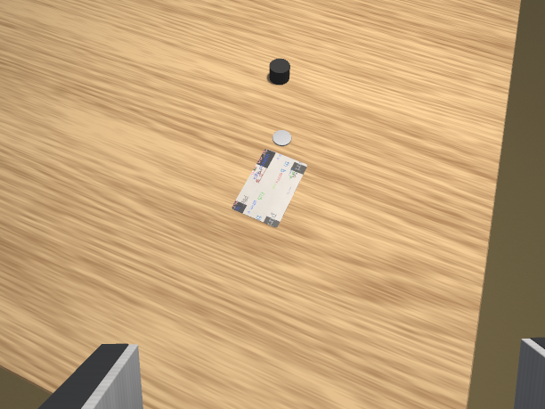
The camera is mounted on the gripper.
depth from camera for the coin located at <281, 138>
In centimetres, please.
Approximately 40.0 centimetres.
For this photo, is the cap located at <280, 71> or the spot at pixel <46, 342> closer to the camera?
The spot at pixel <46, 342> is the nearer one.
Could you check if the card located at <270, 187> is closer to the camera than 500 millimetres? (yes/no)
Yes
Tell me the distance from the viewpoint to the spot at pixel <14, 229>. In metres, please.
That's 0.349 metres.
